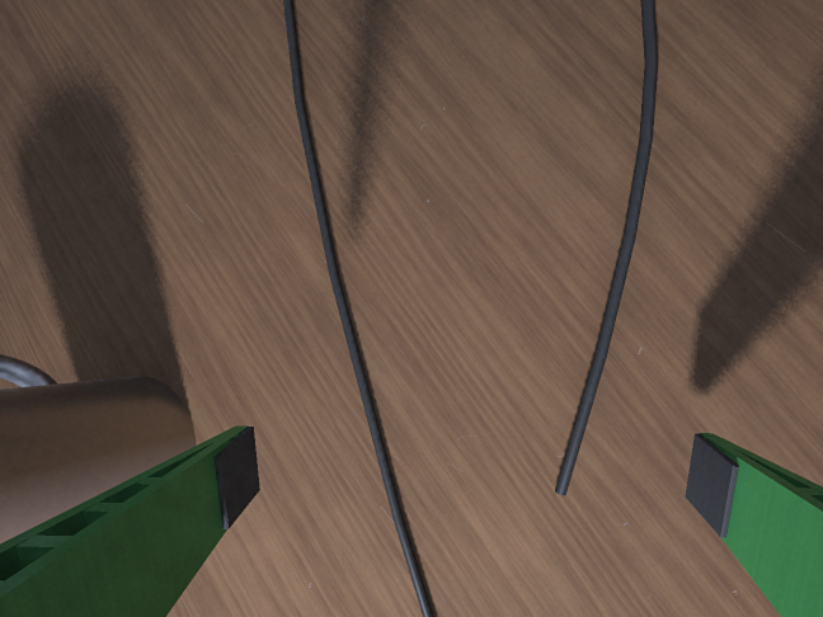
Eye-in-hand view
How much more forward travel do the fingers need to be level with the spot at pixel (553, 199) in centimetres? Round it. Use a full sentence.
The approach depth from the fingertips to the spot at pixel (553, 199) is about 5 centimetres.
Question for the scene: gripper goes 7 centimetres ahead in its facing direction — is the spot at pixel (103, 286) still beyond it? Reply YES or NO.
YES.
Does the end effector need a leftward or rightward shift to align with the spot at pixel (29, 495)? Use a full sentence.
The side of the gripper that the spot at pixel (29, 495) is on is the left.
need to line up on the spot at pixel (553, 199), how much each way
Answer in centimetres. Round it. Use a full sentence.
To aim the arm at the spot at pixel (553, 199), jog it 3 centimetres to the right and 7 centimetres up.
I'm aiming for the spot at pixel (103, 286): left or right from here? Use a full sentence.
Compared with the jaws, the spot at pixel (103, 286) is off to the left.
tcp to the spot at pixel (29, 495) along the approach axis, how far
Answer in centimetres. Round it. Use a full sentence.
Depth-wise, along the approach, the spot at pixel (29, 495) lies in front of the fingers by 2 centimetres.
